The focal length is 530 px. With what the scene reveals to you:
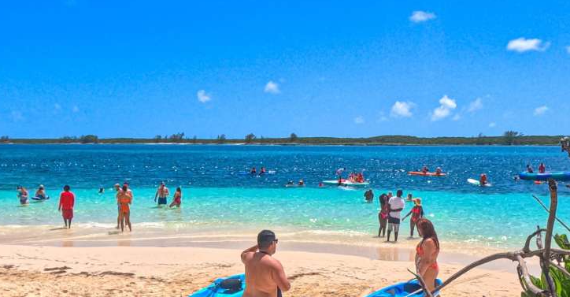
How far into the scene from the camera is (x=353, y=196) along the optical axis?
3057cm

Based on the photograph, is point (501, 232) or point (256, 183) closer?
point (501, 232)

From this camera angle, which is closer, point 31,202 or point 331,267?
point 331,267

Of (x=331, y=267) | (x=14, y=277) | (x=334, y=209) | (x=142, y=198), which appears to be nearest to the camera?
(x=14, y=277)

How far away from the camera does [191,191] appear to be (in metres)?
35.8

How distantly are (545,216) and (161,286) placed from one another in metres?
20.3

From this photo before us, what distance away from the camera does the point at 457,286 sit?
9.90 m

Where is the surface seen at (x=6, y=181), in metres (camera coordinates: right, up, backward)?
(-23.43, -2.76, -42.51)

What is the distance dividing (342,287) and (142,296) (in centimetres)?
365

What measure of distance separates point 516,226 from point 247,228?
9799 mm

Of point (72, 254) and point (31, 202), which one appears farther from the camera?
point (31, 202)

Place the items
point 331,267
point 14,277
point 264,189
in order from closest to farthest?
1. point 14,277
2. point 331,267
3. point 264,189

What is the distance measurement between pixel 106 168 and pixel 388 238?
59872 mm

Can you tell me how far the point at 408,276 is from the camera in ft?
36.6

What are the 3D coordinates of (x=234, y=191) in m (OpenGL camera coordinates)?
(-3.44, -2.93, -35.66)

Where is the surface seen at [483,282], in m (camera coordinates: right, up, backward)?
(3.78, -2.60, -10.73)

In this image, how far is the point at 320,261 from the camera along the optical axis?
12379 millimetres

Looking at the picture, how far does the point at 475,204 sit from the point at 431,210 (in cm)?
434

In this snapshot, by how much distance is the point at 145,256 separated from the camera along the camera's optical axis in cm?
1226

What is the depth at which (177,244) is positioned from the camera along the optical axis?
14957 millimetres

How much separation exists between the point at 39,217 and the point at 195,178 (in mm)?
30301

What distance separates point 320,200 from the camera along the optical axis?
95.2 ft

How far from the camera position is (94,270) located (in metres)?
10.6
